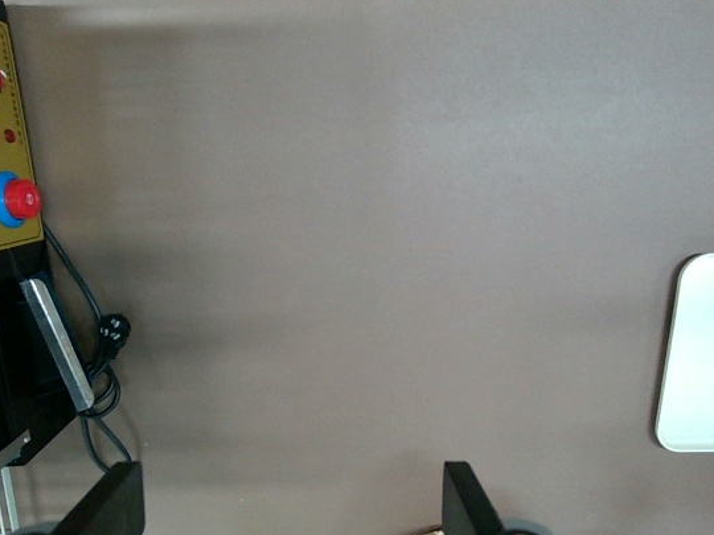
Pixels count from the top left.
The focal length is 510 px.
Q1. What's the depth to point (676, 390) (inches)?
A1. 25.2 inches

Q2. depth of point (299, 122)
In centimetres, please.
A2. 57.7 centimetres

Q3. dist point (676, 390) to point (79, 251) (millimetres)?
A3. 747 millimetres

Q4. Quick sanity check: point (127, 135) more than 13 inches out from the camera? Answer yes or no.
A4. yes

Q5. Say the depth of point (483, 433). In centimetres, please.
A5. 65.5 centimetres

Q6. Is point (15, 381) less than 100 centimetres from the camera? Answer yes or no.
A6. yes

